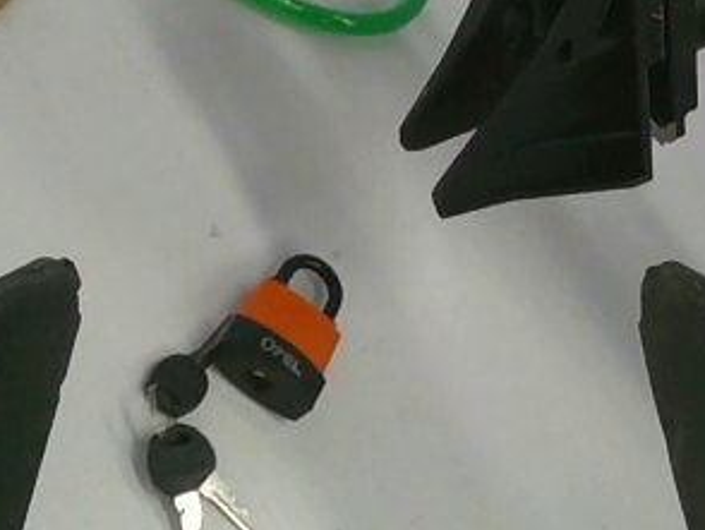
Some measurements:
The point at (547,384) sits 47 centimeters from the camera.
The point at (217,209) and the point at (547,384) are 19 centimeters apart.
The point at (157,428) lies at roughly 36 centimeters from the camera.
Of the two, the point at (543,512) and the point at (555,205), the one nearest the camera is the point at (543,512).
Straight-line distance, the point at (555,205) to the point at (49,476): 32 centimeters.
